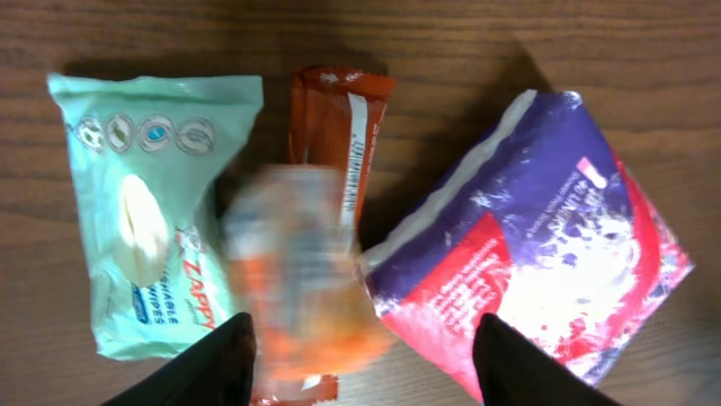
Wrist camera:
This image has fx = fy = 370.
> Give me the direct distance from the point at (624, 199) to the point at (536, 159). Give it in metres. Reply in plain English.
roughly 0.046 meters
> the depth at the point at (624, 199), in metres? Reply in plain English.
Depth: 0.159 meters.
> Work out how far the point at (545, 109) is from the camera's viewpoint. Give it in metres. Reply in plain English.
It's 0.161 meters away.
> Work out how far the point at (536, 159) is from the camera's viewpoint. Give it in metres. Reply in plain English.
Close to 0.153 meters.
